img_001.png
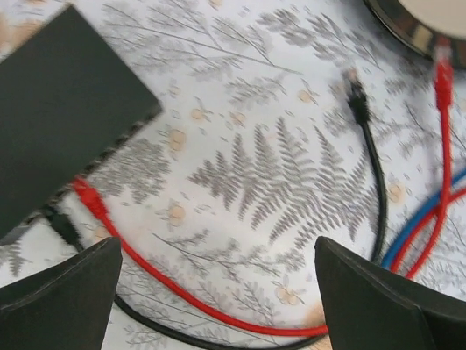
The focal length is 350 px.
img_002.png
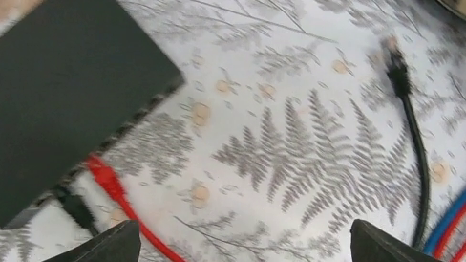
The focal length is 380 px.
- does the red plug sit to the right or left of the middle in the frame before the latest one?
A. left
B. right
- A. left
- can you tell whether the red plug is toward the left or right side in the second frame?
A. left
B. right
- A. left
